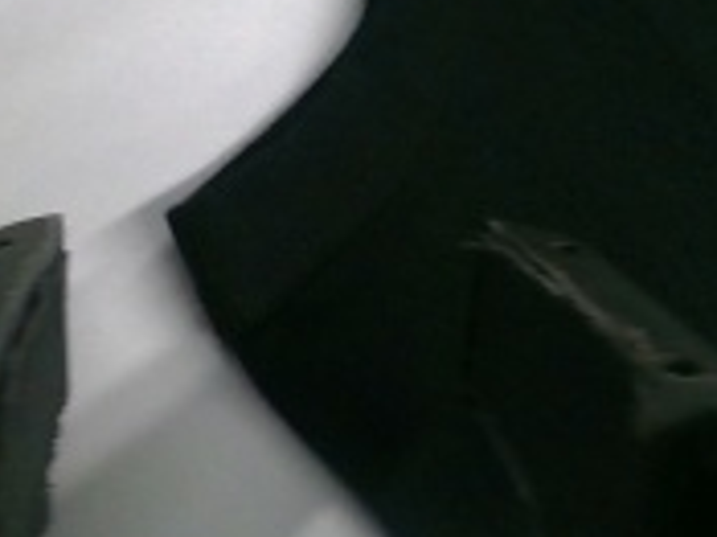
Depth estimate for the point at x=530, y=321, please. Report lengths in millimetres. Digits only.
92
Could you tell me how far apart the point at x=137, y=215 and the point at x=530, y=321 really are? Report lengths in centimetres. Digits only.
5.6
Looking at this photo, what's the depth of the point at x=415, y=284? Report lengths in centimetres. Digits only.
13.0
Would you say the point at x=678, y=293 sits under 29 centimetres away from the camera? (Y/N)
Y
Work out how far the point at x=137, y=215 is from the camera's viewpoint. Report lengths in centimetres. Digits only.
11.9
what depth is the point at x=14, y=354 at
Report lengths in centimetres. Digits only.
7.1
